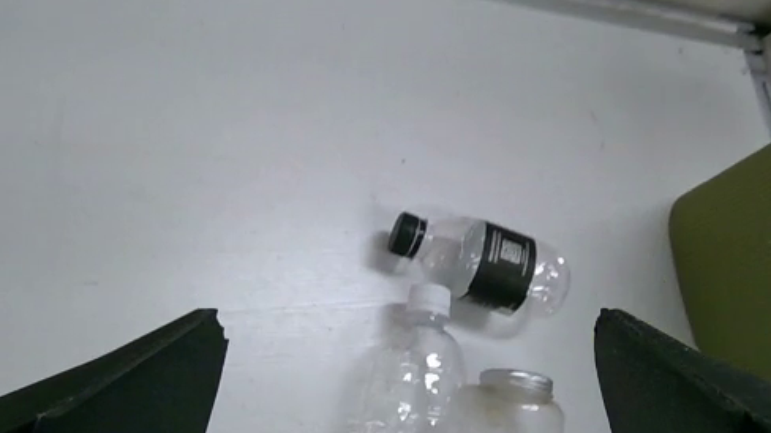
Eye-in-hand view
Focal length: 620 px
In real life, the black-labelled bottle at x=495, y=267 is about 13.9cm long.
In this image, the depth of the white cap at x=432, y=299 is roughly 43.1cm.
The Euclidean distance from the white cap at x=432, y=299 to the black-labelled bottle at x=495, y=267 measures 5.0cm.
